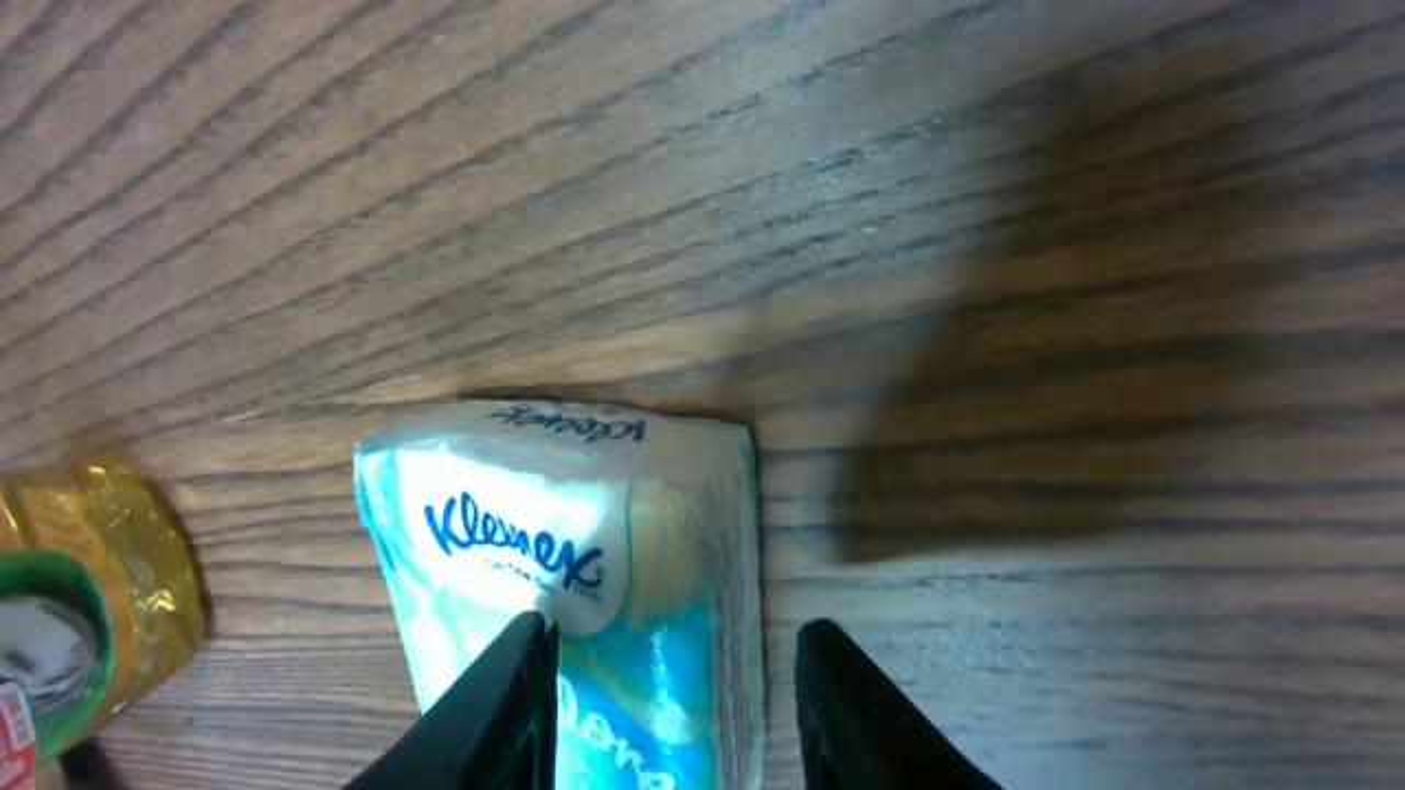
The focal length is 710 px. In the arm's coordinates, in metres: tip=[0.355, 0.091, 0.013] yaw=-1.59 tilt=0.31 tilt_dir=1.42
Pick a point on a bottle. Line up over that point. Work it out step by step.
Bottle: at (104, 624)
Where the gripper would land: (694, 652)
Gap right in the image ≈ -0.130 m
Gap up in the image ≈ -0.033 m (as if seen from straight overhead; perspective puts the point's pixel above the landing spot)
Image right, in the arm's axes = (cos(yaw), sin(yaw)) = (cos(-1.59), sin(-1.59)) = (-0.019, -1.000)
Image up, in the arm's axes = (-sin(yaw), cos(yaw)) = (1.000, -0.019)
Move = gap right * image right + gap up * image up = -0.130 * (-0.019, -1.000) + (-0.033) * (1.000, -0.019) = (-0.031, 0.131) m
Target = tip + move = (0.355, 0.091) + (-0.031, 0.131) = (0.324, 0.222) m
Distance to move = sqrt((-0.031)^2 + 0.131^2) = 0.135 m
Lined up before moving (within 0.02 m)? 0.135 >= 0.02, so no
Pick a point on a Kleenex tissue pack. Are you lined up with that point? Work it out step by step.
Kleenex tissue pack: at (558, 508)
Where the gripper would land: (694, 652)
Gap right in the image ≈ -0.017 m
Gap up in the image ≈ 0.021 m
Image right, in the arm's axes = (cos(yaw), sin(yaw)) = (cos(-1.59), sin(-1.59)) = (-0.019, -1.000)
Image up, in the arm's axes = (-sin(yaw), cos(yaw)) = (1.000, -0.019)
Move = gap right * image right + gap up * image up = -0.017 * (-0.019, -1.000) + 0.021 * (1.000, -0.019) = (0.021, 0.017) m
Target = tip + move = (0.355, 0.091) + (0.021, 0.017) = (0.376, 0.108) m
Distance to move = sqrt(0.021^2 + 0.017^2) = 0.027 m
Lined up (within 0.02 m)? 0.027 >= 0.02, so no
